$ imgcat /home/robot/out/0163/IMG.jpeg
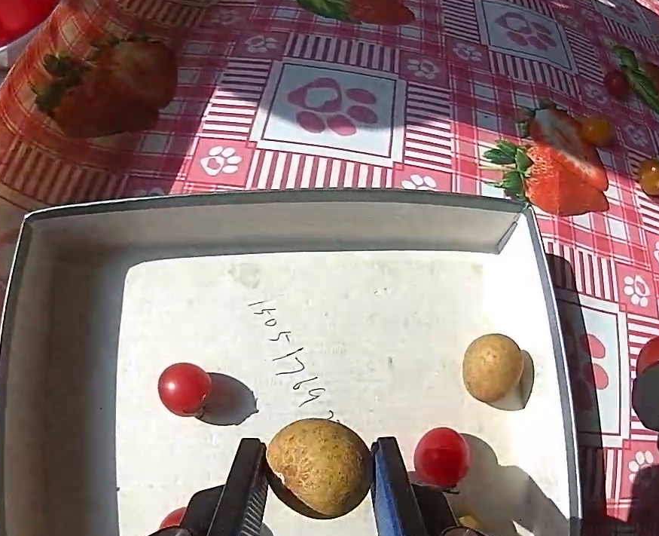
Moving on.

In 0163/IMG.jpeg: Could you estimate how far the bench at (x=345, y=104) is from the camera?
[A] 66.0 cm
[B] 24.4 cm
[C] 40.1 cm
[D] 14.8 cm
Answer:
[B]
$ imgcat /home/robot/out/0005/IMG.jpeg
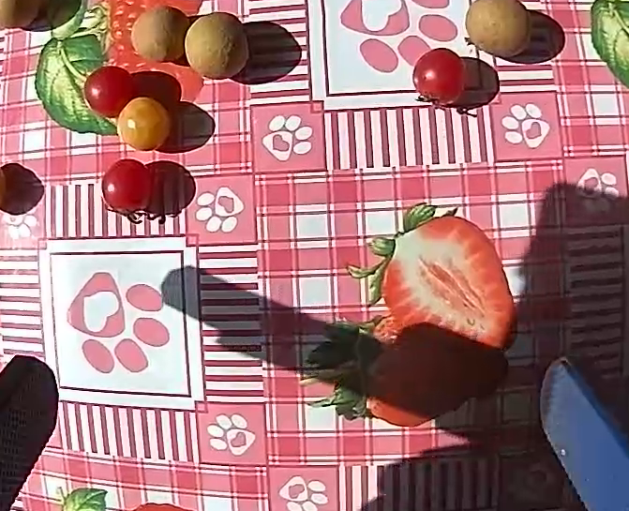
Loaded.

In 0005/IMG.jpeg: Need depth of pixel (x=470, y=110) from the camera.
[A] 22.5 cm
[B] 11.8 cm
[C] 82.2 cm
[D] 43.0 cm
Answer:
[A]
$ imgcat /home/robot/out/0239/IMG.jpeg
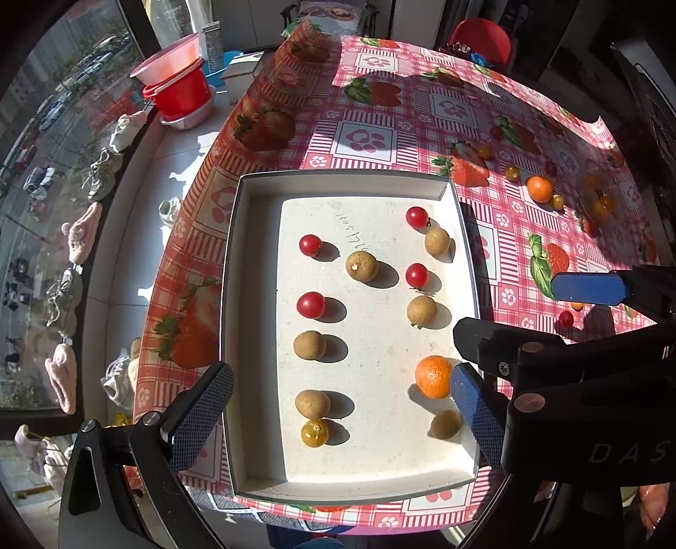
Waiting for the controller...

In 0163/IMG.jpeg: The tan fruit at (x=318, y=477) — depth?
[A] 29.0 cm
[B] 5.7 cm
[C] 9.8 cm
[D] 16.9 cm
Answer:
[C]
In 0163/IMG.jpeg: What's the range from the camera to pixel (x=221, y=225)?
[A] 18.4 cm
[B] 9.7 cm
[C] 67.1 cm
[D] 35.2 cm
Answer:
[A]
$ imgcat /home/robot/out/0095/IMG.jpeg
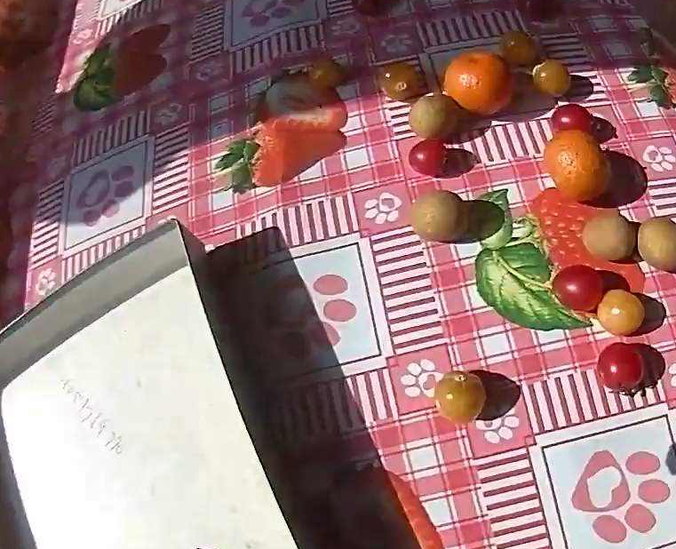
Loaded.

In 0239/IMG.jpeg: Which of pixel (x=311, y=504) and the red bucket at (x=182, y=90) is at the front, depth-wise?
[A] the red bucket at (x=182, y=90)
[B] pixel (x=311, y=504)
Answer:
[B]
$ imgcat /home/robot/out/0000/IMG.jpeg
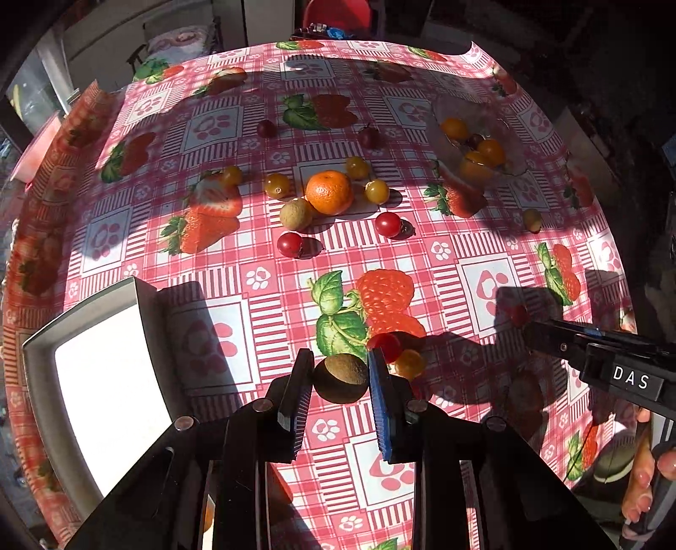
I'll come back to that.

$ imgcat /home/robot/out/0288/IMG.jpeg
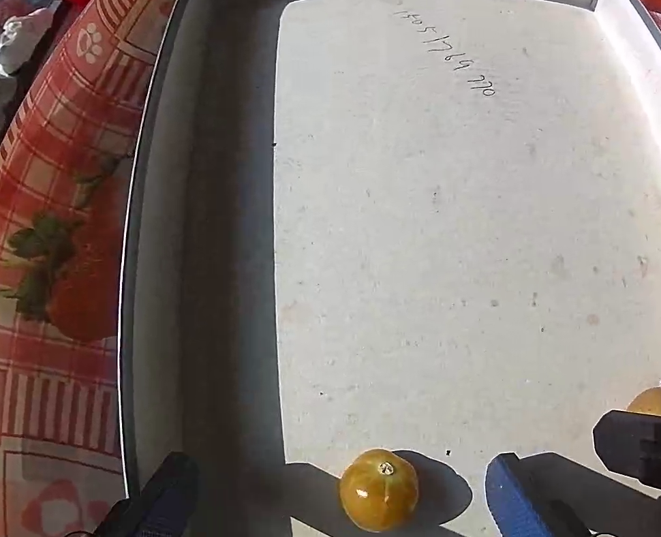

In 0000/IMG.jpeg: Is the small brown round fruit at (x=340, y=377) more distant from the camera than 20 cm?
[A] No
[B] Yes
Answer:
[A]
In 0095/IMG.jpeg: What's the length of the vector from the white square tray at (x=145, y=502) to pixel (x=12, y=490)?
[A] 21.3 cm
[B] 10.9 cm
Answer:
[B]
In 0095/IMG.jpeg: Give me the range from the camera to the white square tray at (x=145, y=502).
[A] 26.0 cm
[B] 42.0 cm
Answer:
[A]
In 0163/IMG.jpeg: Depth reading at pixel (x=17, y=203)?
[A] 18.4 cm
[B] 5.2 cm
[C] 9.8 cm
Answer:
[A]
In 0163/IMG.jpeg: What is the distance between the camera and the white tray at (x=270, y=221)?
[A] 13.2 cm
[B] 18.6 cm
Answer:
[B]
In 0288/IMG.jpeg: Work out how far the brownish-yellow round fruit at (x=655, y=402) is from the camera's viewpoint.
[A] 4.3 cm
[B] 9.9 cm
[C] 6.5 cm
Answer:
[B]
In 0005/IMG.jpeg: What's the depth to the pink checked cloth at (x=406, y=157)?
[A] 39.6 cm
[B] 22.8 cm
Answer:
[B]
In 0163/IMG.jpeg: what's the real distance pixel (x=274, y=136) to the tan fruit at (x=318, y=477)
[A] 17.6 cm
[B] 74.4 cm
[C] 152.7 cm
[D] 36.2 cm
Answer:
[A]
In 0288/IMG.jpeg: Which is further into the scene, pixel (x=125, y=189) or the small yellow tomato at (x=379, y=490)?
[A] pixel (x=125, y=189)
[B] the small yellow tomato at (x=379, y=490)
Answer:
[A]
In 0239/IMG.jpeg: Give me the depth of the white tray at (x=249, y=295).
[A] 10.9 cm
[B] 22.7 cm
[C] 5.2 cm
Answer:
[B]
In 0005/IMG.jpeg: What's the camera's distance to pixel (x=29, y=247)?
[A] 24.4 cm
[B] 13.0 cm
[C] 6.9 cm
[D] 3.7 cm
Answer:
[A]
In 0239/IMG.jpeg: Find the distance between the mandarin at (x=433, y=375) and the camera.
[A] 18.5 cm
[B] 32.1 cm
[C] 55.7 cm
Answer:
[A]
